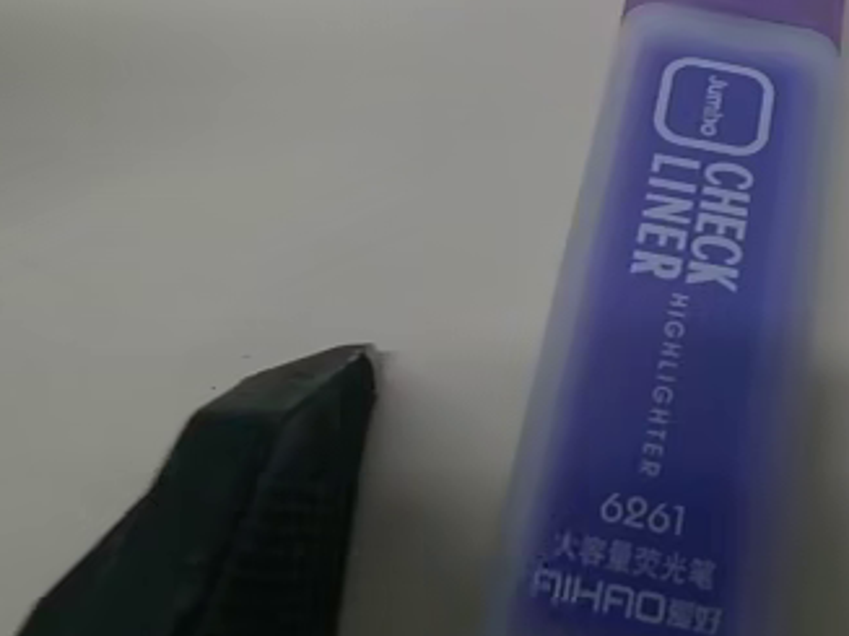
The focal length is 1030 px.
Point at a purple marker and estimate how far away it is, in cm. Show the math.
Pixel: (686, 318)
Endpoints: (555, 293), (811, 319)
Size in the image = √((811 - 555)² + (319 - 293)²) = 257 px
Actual size ≈ 2.4 cm
Depth = focal length · actual size / size in the image = 1030 · 2.4 / 257 = 9.6 cm
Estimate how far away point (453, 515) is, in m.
0.098
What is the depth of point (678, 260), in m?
0.094
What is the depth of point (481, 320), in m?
0.108
